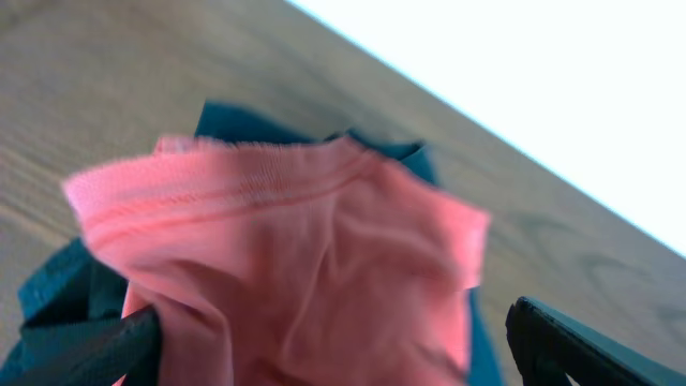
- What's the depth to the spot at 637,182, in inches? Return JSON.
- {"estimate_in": 15.8}
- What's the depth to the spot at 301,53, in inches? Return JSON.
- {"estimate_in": 15.7}
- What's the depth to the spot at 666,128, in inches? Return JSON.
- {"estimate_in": 13.4}
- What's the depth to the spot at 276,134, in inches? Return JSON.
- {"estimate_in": 12.5}
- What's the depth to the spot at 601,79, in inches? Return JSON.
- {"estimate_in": 13.1}
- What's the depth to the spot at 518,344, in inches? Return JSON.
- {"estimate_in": 3.6}
